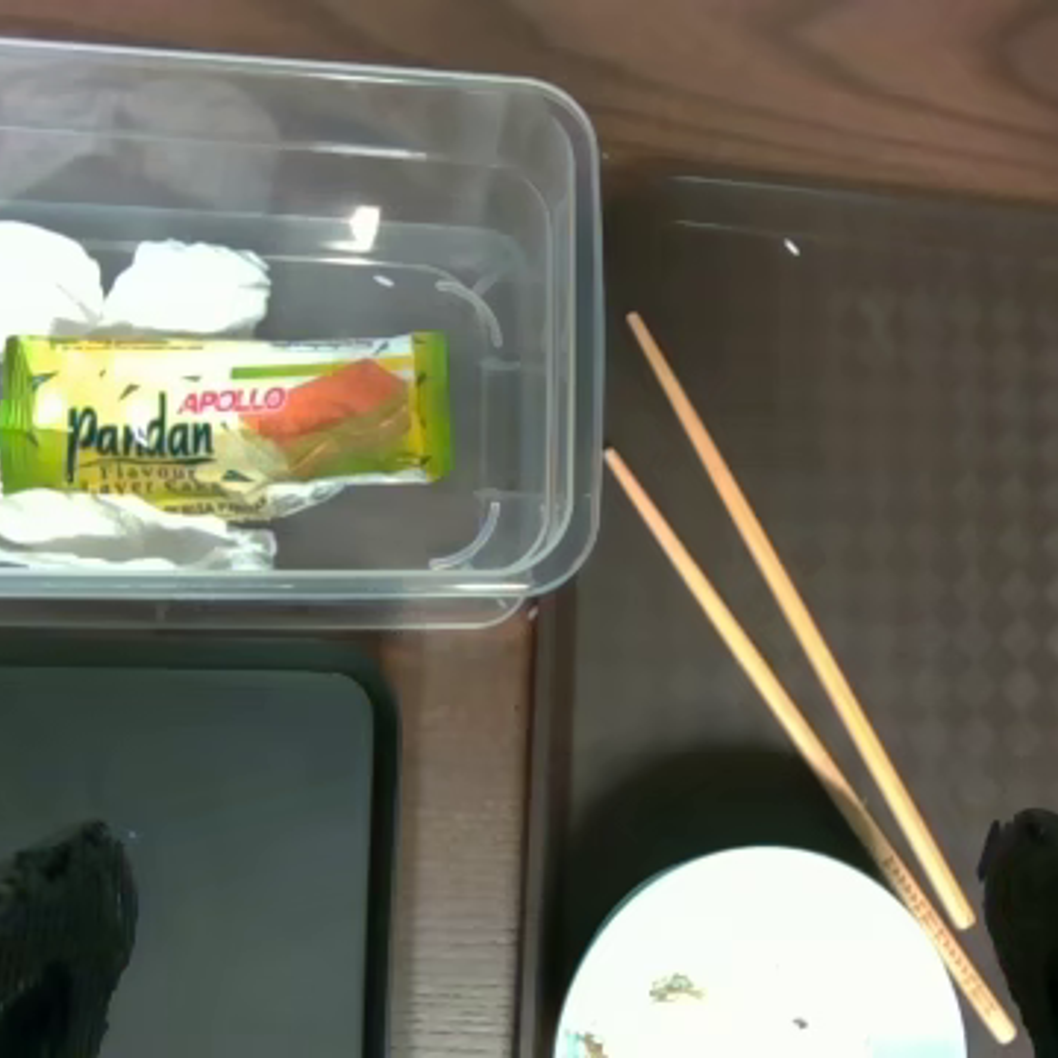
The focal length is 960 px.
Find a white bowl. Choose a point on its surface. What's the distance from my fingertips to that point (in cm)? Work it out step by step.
Where the fingertips would meet: at (540, 868), depth ≈ 9.5 cm
White bowl: at (762, 956), depth ≈ 30.2 cm
Ahead = object depth - fingertip depth = 30.2 - 9.5 = 20.7 cm
Right of the fingertips ≈ 6.8 cm
Down from the fingertips ≈ 10.2 cm
Total distance = sqrt(ahead^2 + right^2 + down^2) = sqrt(20.7^2 + 6.8^2 + 10.2^2) = 24.1 cm
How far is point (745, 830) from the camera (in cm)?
32.0
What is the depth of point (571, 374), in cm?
23.1
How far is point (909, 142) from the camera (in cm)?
37.2
